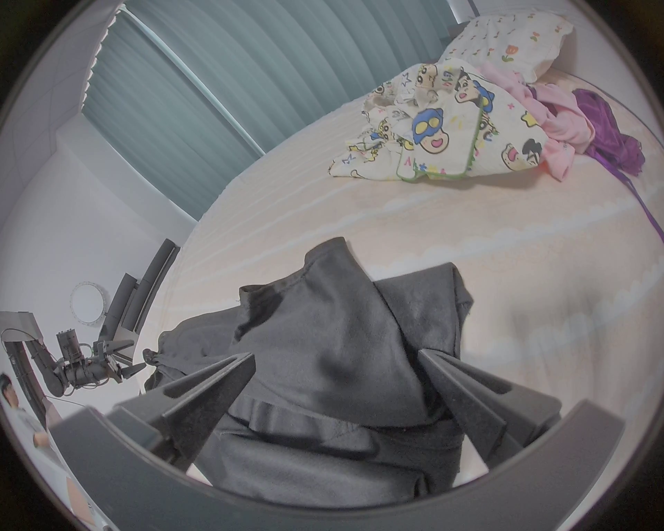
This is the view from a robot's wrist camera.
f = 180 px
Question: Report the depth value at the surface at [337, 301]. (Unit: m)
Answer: Depth: 0.138m.

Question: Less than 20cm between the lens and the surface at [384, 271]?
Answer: Yes

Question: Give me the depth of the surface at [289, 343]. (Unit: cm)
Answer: Its depth is about 13.3cm.

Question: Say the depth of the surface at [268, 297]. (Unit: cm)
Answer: About 18.8cm from the camera.

